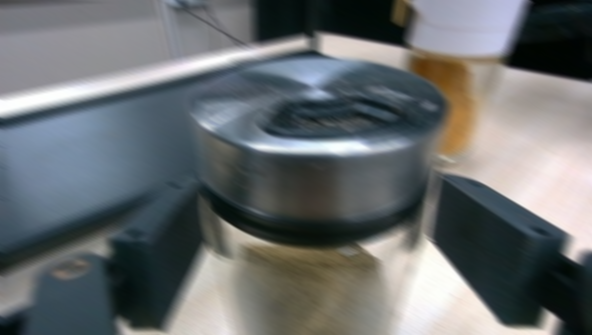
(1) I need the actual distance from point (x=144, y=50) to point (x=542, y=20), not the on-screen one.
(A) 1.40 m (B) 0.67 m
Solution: A
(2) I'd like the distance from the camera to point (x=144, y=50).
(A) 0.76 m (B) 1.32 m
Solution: B
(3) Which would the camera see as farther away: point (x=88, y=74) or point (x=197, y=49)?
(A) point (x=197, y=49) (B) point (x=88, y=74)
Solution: A
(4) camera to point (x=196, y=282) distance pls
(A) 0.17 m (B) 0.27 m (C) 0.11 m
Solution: A
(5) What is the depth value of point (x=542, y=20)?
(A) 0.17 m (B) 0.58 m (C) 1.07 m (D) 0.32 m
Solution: D
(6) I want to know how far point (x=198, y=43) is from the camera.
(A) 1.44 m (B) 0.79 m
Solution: A
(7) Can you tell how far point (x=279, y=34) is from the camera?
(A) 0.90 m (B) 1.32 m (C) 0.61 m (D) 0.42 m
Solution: B
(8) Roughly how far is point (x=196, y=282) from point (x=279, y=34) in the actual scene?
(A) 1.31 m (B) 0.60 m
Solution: A
